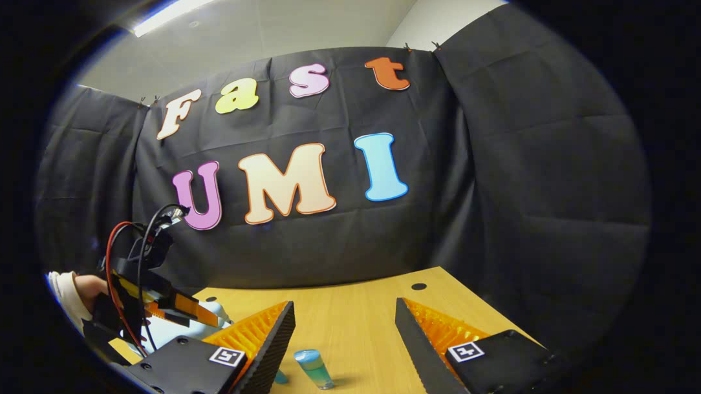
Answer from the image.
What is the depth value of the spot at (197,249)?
77.3 centimeters.

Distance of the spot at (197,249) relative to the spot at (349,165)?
84.3 centimeters.

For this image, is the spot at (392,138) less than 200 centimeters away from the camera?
Yes.

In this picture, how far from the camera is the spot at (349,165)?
84.3 centimeters.

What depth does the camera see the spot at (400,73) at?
93.4 centimeters.

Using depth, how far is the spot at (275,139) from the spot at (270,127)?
8.2 centimeters.

